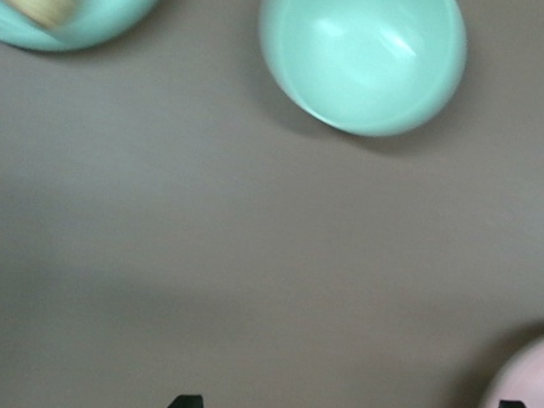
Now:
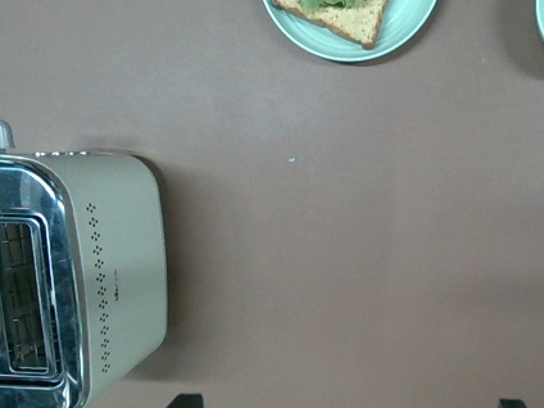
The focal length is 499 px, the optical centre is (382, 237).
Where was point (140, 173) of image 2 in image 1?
out of view
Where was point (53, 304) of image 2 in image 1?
out of view
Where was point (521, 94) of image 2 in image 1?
[261, 145]
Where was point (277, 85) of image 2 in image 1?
out of view
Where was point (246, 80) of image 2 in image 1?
out of view
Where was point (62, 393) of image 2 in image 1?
out of view
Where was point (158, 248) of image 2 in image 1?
out of view
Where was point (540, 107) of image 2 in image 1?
[285, 167]
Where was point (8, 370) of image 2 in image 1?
out of view
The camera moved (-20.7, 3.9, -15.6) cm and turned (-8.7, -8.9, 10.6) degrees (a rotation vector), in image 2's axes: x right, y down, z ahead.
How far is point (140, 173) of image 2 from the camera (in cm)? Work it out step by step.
In image 1: out of view, so can't triangulate
Estimated depth ≈ 55.3 cm
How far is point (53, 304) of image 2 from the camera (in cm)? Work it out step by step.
In image 1: out of view, so can't triangulate
Estimated depth ≈ 44.1 cm
